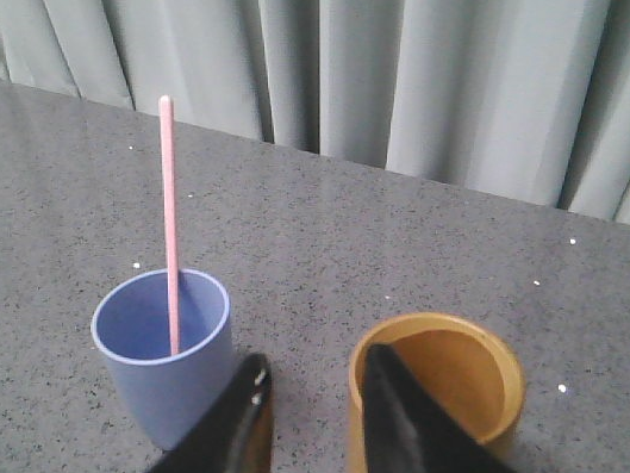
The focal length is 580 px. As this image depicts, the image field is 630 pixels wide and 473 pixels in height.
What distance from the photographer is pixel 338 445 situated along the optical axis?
388mm

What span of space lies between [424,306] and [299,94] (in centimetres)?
32.2

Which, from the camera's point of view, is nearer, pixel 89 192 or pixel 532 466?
pixel 532 466

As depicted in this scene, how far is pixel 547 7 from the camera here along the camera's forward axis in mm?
509

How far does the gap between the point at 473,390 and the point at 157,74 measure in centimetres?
60.2

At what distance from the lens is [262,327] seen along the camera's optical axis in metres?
0.475

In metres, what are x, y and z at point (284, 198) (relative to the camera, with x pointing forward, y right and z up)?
(0.626, -0.033, 0.041)

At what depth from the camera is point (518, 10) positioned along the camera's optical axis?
20.94 inches

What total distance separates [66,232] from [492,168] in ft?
1.448

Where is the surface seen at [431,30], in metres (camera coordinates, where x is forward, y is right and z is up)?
(0.566, 0.112, 0.198)

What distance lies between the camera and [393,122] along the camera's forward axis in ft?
2.112

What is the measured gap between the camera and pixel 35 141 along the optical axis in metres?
0.731

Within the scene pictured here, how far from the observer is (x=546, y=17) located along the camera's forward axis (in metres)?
0.514

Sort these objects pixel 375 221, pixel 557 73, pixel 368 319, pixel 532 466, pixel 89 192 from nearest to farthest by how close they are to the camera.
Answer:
1. pixel 532 466
2. pixel 368 319
3. pixel 557 73
4. pixel 375 221
5. pixel 89 192

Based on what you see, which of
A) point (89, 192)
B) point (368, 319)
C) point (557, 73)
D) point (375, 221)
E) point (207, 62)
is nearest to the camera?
point (368, 319)

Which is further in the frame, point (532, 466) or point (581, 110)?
point (581, 110)

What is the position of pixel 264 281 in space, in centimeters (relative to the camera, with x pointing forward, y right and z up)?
(52.0, -4.4, -4.0)

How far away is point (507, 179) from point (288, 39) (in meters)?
0.282

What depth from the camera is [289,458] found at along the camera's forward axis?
0.381m

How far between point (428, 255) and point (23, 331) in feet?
1.154

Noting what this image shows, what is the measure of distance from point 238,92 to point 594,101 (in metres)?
0.389

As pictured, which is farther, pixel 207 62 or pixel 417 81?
pixel 207 62

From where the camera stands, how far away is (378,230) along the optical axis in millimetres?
578
